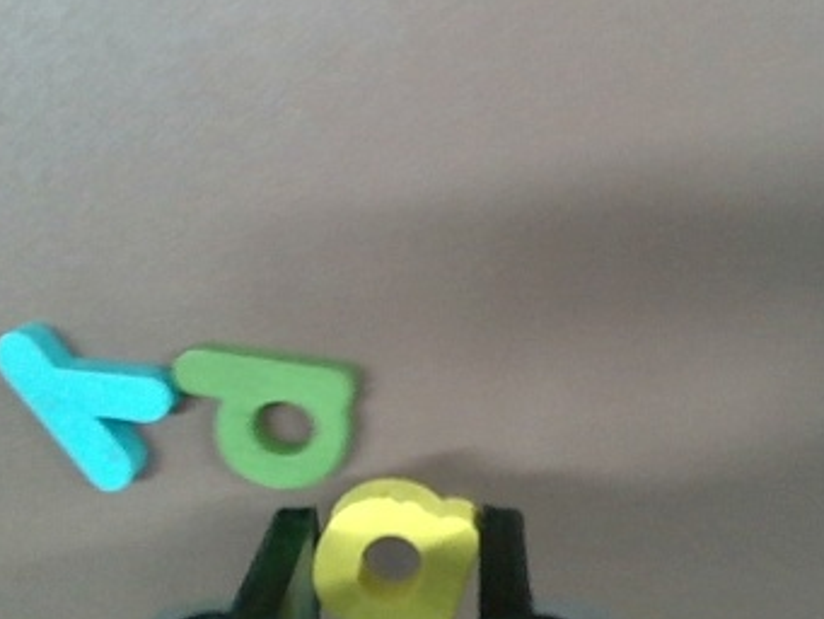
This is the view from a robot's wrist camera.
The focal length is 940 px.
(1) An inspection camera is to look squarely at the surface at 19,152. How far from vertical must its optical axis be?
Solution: 0 degrees
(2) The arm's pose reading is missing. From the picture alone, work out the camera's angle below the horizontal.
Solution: 78 degrees
